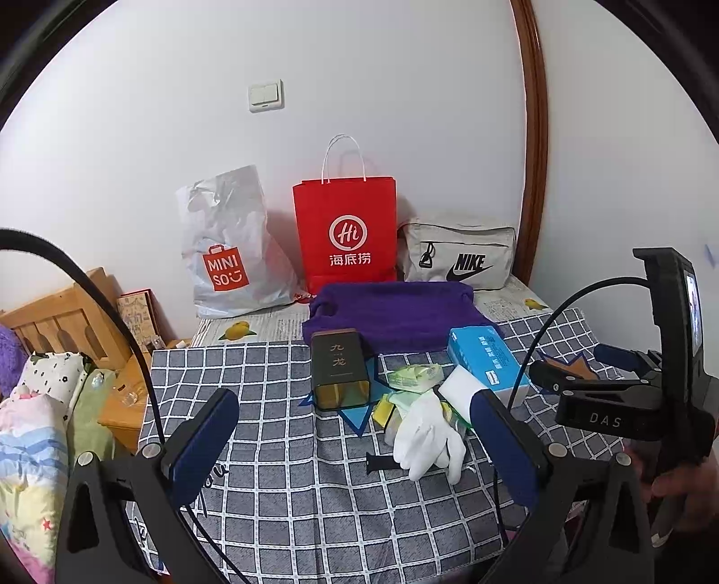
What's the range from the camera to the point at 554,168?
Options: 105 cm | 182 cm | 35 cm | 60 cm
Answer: 60 cm
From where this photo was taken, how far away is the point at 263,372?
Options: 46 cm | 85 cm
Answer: 46 cm
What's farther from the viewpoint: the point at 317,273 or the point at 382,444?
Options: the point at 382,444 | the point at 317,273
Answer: the point at 317,273
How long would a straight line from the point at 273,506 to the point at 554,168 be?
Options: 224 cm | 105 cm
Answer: 105 cm
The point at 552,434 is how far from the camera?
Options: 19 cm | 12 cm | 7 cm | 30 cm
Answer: 30 cm
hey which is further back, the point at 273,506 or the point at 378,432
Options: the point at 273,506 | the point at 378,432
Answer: the point at 378,432
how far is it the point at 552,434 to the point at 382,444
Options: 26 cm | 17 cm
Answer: 26 cm
